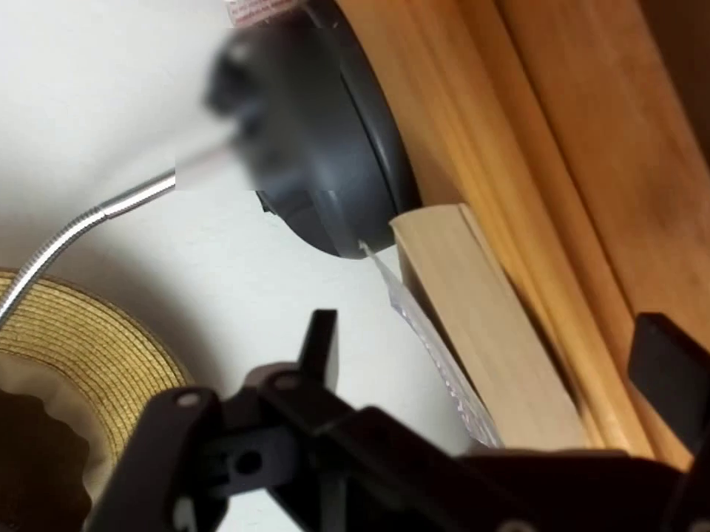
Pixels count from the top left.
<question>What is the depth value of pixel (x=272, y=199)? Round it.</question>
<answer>Estimated at 35cm.</answer>
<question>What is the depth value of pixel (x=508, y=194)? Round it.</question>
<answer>Estimated at 20cm.</answer>
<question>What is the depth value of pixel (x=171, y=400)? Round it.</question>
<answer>Estimated at 11cm.</answer>
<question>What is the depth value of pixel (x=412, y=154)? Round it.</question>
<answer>Estimated at 29cm.</answer>
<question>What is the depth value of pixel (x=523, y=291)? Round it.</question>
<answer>Estimated at 20cm.</answer>
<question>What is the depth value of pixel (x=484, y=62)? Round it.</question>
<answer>Estimated at 20cm.</answer>
